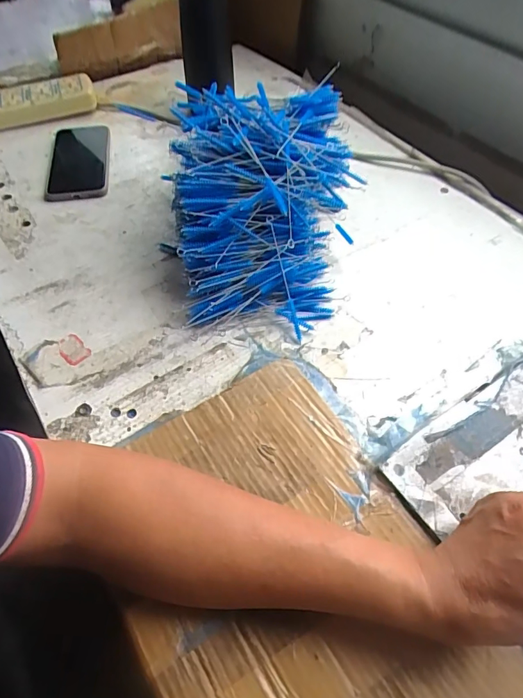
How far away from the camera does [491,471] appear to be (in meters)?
0.359

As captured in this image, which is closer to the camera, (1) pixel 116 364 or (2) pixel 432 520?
(2) pixel 432 520

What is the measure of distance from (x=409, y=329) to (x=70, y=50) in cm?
68.5

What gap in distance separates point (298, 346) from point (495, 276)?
0.249 metres

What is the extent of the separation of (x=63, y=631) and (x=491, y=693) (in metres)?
0.342

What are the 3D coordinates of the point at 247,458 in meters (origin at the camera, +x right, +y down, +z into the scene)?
(-0.012, 0.091, 0.375)

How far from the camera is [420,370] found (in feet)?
1.413

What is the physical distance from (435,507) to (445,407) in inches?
3.89

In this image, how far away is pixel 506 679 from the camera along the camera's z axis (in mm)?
289

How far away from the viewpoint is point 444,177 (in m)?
0.630

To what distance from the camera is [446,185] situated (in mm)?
620

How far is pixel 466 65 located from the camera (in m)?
0.759

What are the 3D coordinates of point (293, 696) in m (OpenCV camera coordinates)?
(0.020, 0.218, 0.282)

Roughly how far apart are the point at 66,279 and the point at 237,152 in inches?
9.13

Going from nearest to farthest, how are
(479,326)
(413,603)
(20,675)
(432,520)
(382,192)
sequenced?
(413,603) → (432,520) → (20,675) → (479,326) → (382,192)

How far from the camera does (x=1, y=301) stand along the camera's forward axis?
48.1cm

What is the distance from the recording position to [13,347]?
0.445 metres

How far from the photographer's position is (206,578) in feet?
0.909

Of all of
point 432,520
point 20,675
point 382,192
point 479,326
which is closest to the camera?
point 432,520

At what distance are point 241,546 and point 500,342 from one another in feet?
1.098

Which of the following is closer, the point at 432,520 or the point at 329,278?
the point at 432,520

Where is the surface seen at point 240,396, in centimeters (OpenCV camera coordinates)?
(-1.9, 4.3, 40.7)

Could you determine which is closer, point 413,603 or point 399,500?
point 413,603
